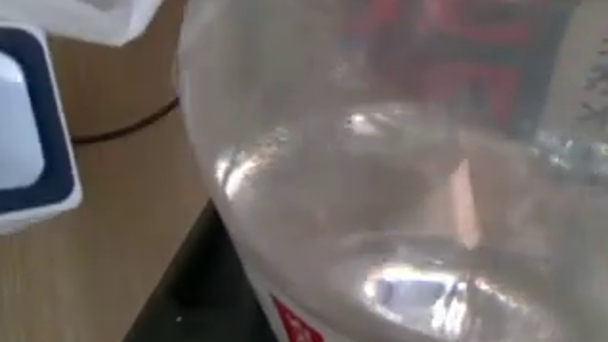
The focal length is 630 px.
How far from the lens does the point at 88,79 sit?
0.435 m

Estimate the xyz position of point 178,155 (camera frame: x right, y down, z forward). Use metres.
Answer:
(-0.093, -0.013, 0.489)

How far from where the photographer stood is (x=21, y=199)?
316 mm

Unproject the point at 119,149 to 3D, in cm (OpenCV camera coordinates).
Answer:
(-12.6, -1.6, 45.2)

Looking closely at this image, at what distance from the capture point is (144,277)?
449 millimetres

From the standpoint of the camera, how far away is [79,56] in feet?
1.409

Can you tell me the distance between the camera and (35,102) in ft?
1.084

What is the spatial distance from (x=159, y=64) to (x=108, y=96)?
6.2cm

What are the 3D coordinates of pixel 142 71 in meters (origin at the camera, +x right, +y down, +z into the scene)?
(-0.117, -0.074, 0.476)

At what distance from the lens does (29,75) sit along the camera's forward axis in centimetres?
32.9

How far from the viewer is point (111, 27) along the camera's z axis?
1.239ft

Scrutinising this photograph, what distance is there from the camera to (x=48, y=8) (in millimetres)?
349

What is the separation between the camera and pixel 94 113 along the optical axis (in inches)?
17.09
